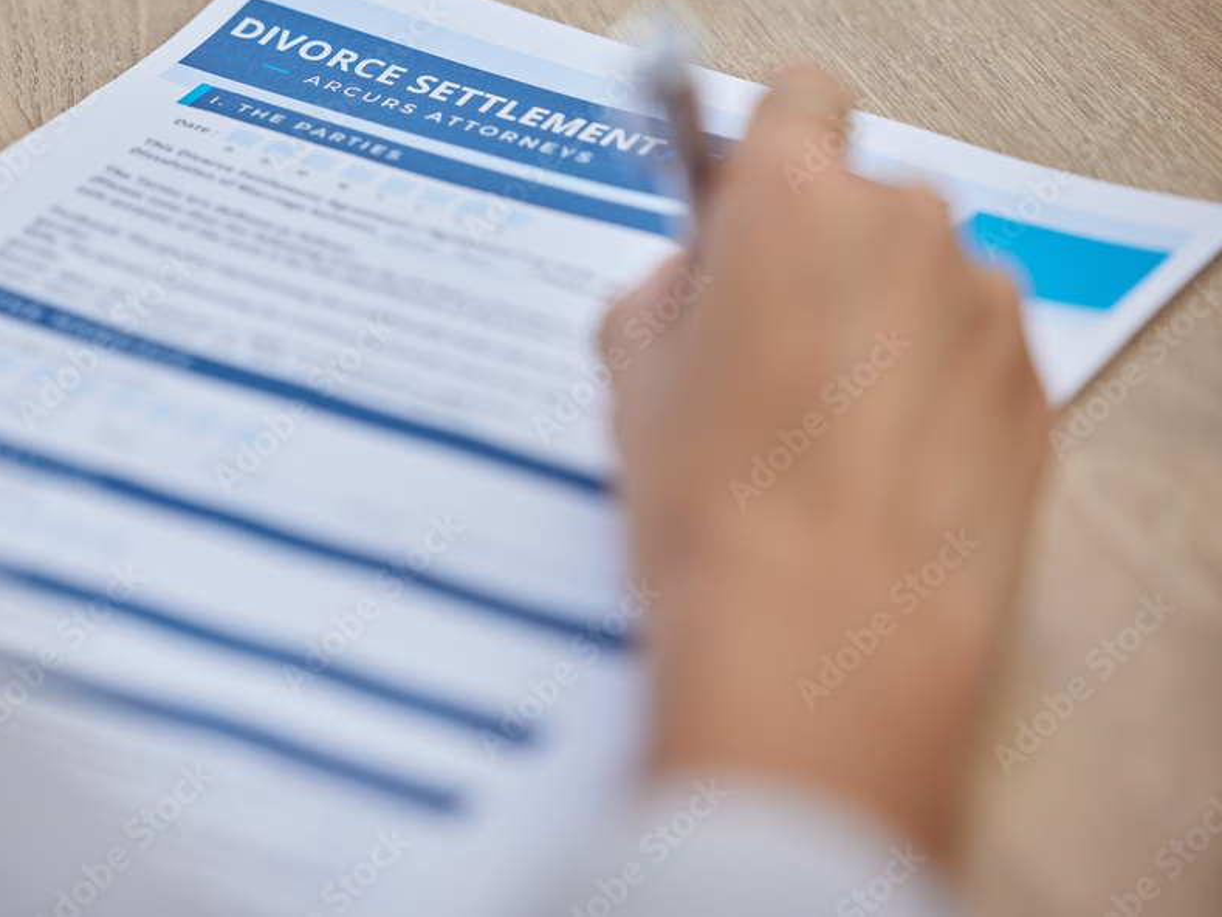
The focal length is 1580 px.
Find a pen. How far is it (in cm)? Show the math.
Position in the image: (679, 113)
Edge pixels: (660, 14), (691, 240)
Apparent size = sqrt((691 - 660)^2 + (240 - 14)^2) = 228 px
Physical size ≈ 4.5 cm
Distance from the camera = focal length * physical size / apparent size = 1580 * 4.5 / 228 = 31.2 cm
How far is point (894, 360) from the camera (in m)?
0.31
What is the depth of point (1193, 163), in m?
0.39
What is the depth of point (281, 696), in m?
0.30
